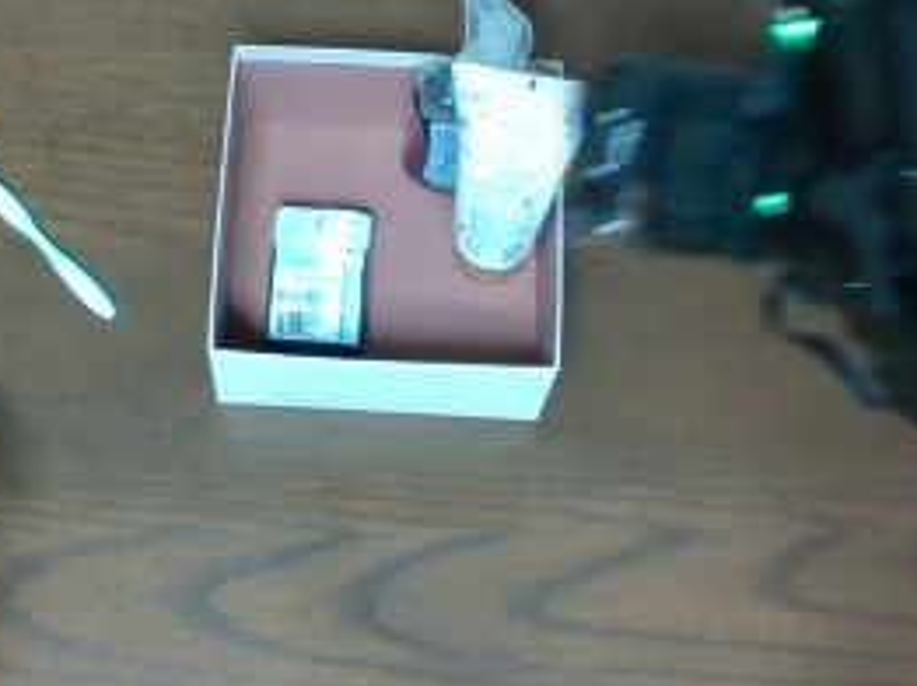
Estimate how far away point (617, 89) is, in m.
0.586
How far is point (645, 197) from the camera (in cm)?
59.1
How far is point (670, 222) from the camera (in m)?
0.587
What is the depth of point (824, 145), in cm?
48.8
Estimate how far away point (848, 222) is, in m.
0.503
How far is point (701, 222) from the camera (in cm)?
58.9
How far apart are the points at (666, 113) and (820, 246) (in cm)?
9.0
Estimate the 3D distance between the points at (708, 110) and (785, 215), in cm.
5.7
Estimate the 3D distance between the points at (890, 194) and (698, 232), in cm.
12.8
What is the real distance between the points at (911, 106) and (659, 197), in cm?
13.9
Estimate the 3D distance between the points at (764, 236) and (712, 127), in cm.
4.8
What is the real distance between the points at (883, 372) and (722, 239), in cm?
14.2
